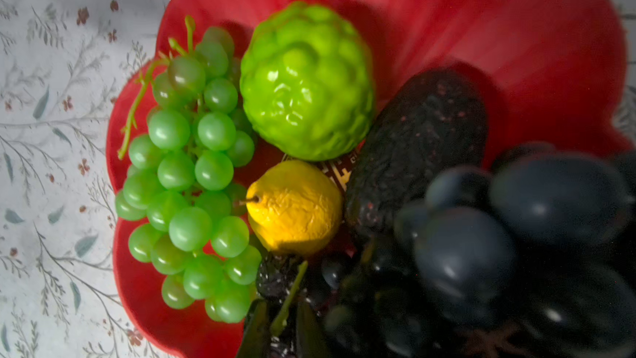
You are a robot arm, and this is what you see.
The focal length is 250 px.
[request] Turning the photo upside down by flipping it top to bottom, on which side would the fruit bowl at (518,23) appear, right or left?
[reply] right
[request] Scanning upward from the bottom edge of the image, which of the small yellow fruit at (294,206) or the lime-green scaly ball do you hit last?
[reply] the lime-green scaly ball
[request] Would the centre of the photo get closer to the fruit bowl at (518,23) if the fruit bowl at (518,23) were nudged slightly leftward?
[reply] yes
